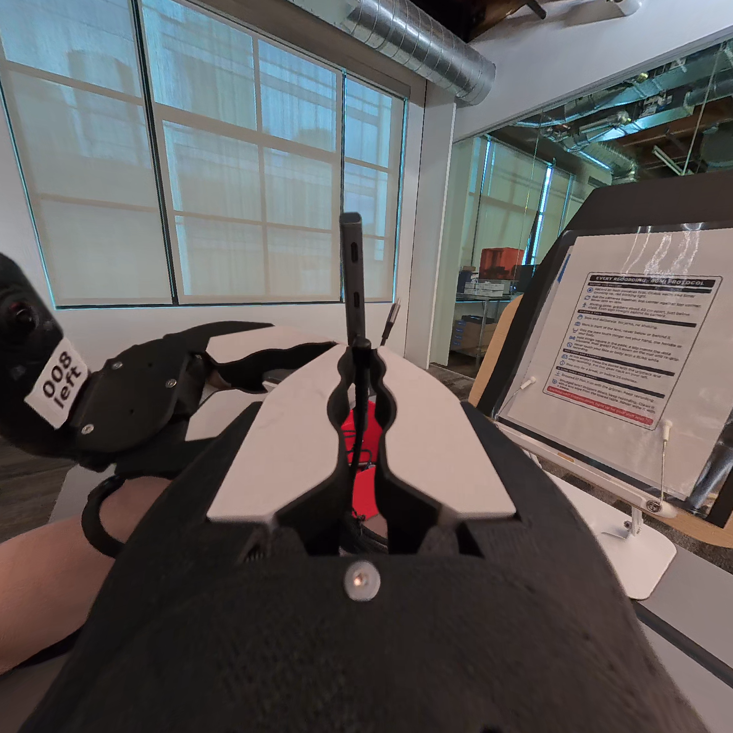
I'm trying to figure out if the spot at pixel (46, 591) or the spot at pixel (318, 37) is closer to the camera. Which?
the spot at pixel (46, 591)
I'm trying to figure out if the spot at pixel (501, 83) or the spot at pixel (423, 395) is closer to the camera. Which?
the spot at pixel (423, 395)
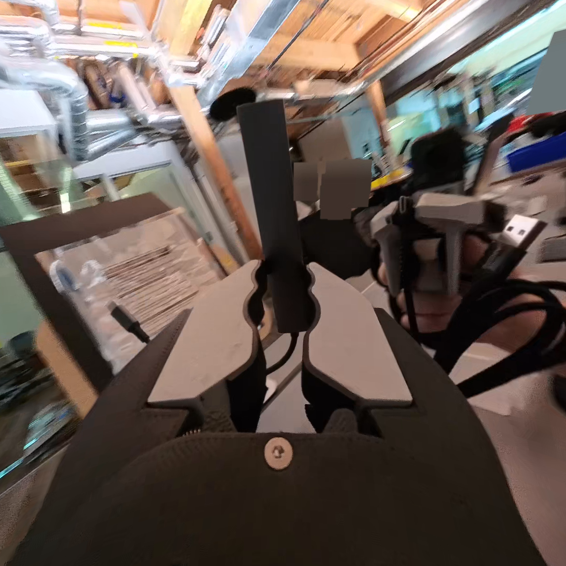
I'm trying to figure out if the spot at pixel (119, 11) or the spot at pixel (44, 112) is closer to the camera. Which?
the spot at pixel (44, 112)
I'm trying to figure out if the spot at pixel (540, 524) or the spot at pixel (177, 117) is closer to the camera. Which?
the spot at pixel (540, 524)
